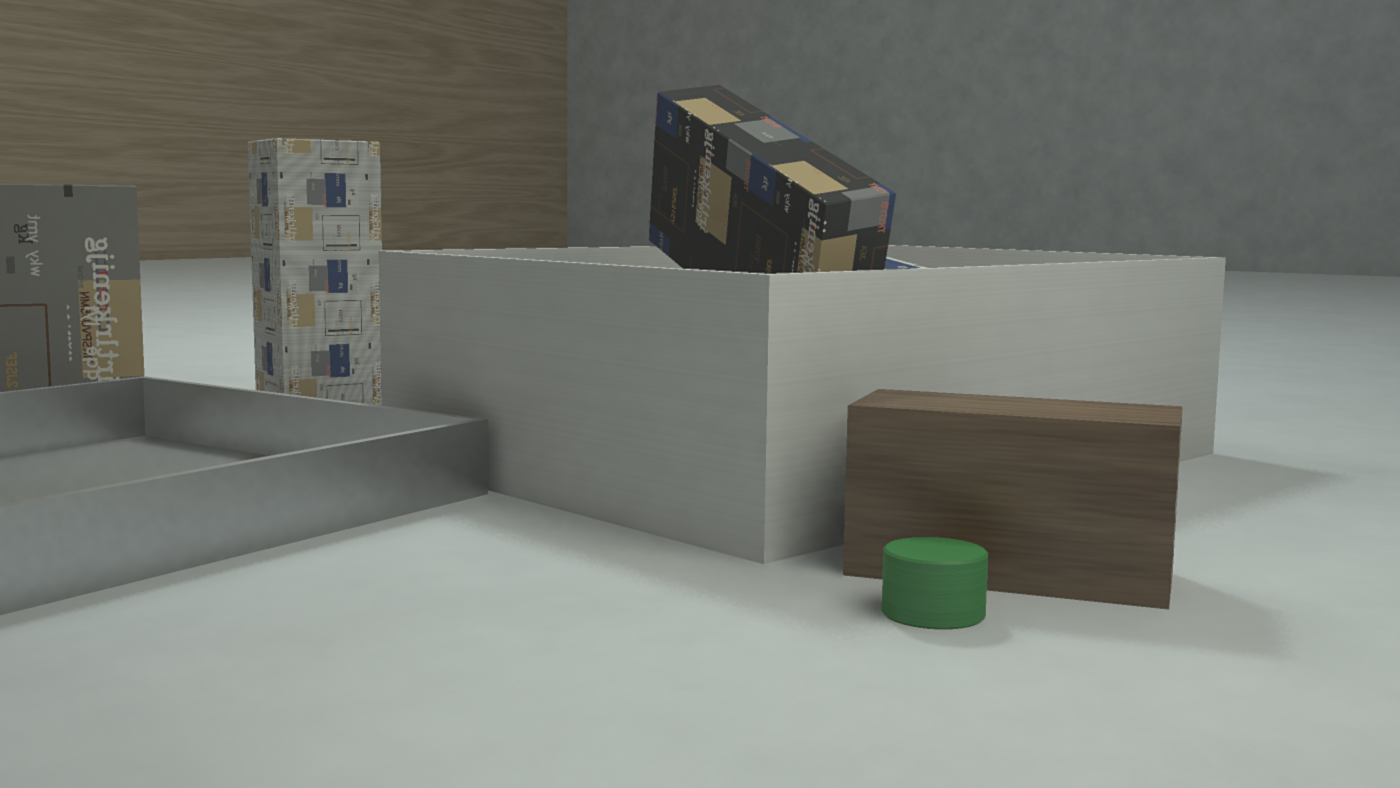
- how wide would u say the cylinder at pixel <934, 583> is
In cm, please. Number only.
= 3.7
- How far would I have to move to get from the cylinder at pixel <934, 583> to the box at pixel <316, 267> in a straight line (cm)? Number only.
= 58.4
- Quick one: depth of the box at pixel <316, 267> (cm)? Number only.
= 93.4
